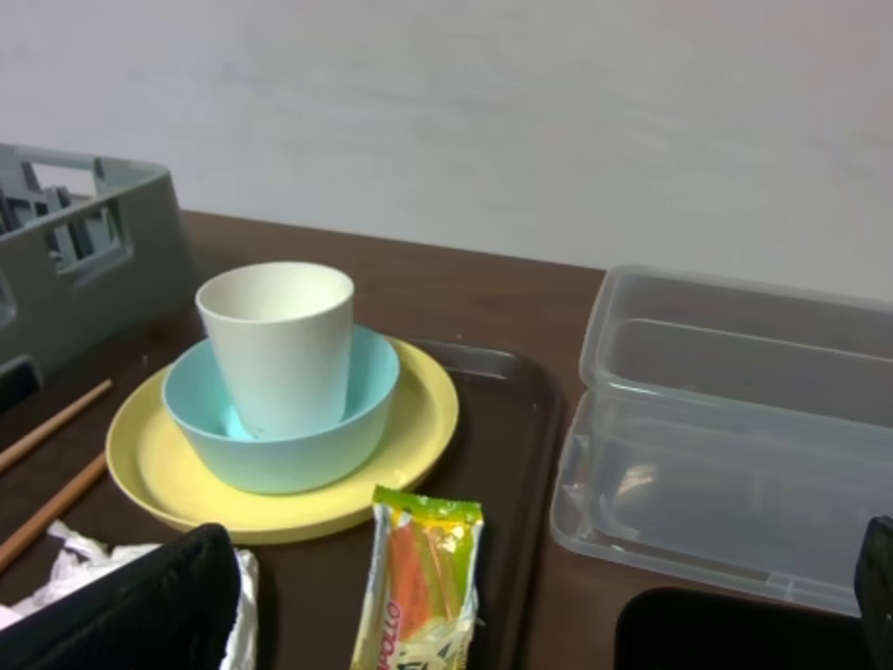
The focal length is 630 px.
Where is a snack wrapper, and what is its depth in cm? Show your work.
Position in the image: (416, 624)
Edges: (367, 593), (474, 609)
Size in pixels = √((474 − 367)² + (609 − 593)²) = 108 px
Physical size ≈ 4.4 cm
Distance from the camera = focal length × physical size ÷ size in pixels = 630 × 4.4 ÷ 108 = 25.7 cm
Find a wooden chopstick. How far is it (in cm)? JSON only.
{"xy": [10, 455], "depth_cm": 32.9}
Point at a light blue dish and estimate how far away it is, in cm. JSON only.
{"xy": [296, 465], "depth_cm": 30.1}
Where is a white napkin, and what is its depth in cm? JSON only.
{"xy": [84, 560], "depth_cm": 26.8}
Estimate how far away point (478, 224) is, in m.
0.607
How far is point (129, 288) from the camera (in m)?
0.429
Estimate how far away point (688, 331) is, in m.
0.367
